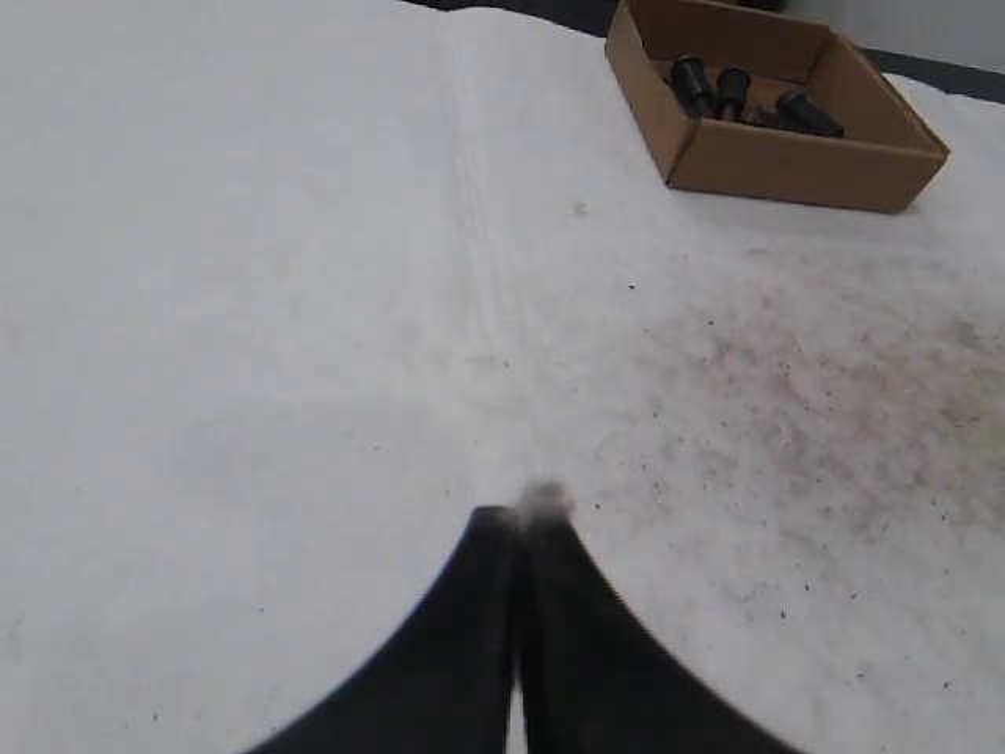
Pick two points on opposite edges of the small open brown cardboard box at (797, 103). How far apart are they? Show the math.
True size ≈ 17.7 cm
Edges: (618, 83), (920, 118)
Size in pixels = sqrt((920 - 618)^2 + (118 - 83)^2) = 304 px
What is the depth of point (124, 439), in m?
0.234
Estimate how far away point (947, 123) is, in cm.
56.5
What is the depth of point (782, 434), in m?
0.304
